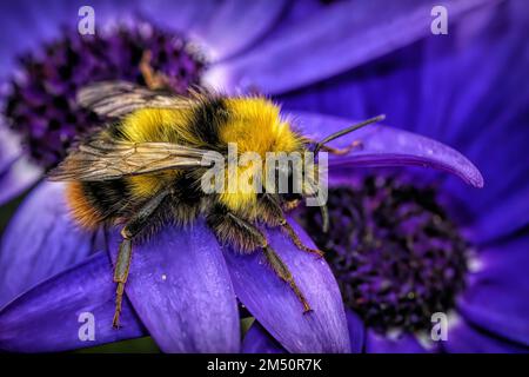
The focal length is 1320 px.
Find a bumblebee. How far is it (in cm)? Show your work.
Position in the image: (173, 169)
Endpoints: (67, 157), (345, 152)
Apparent span = sqrt((345 - 67)**2 + (157 - 152)**2) = 278 px
True span ~ 1.4 cm
Distance = focal length * true span / apparent span = 1320 * 1.4 / 278 = 6.6 cm
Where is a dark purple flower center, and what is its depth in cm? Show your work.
Position in the image: (84, 67)
Endpoints: (8, 119), (182, 37)
Apparent span = sqrt((182 - 8)**2 + (119 - 37)**2) = 192 px
True span ~ 1.2 cm
Distance = focal length * true span / apparent span = 1320 * 1.2 / 192 = 8.2 cm
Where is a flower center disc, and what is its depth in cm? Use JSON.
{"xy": [390, 252], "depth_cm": 7.8}
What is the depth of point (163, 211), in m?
0.068
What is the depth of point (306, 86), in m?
0.084
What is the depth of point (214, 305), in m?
0.064
